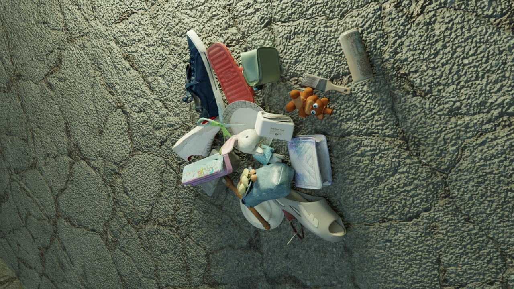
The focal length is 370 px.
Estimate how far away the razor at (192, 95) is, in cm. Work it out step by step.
Edges: (194, 81), (198, 112)
Actual size parallel to the image plane: about 11.1 cm
Size in pixels = sqrt((198 - 194)^2 + (112 - 81)^2) = 31 px
Depth = focal length * actual size / size in pixels = 370 * 11.1 / 31 = 132.5 cm
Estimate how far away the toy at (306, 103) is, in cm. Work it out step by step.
Edges: (285, 109), (332, 109)
Actual size parallel to the image plane: about 13.5 cm
Size in pixels = 332 - 285 = 47 px
Depth = focal length * actual size / size in pixels = 370 * 13.5 / 47 = 106.3 cm
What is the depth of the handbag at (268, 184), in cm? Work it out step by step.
Edges: (242, 194), (293, 178)
Actual size parallel to the image plane: about 16.1 cm
Size in pixels = sqrt((293 - 242)^2 + (194 - 178)^2) = 53 px
Depth = focal length * actual size / size in pixels = 370 * 16.1 / 53 = 112.4 cm
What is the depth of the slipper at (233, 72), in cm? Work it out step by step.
Edges: (215, 42), (242, 100)
Actual size parallel to the image plane: about 20.6 cm
Size in pixels = sqrt((242 - 215)^2 + (100 - 42)^2) = 64 px
Depth = focal length * actual size / size in pixels = 370 * 20.6 / 64 = 119.1 cm
